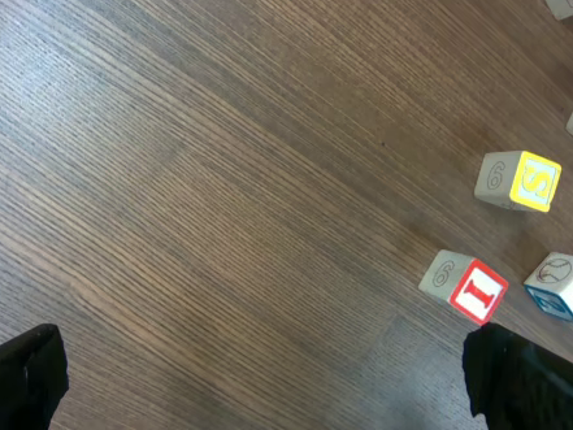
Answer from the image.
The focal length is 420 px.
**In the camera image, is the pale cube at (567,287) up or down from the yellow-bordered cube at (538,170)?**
down

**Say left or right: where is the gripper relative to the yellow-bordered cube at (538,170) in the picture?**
left

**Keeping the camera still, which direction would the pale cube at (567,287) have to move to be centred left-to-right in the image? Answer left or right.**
left

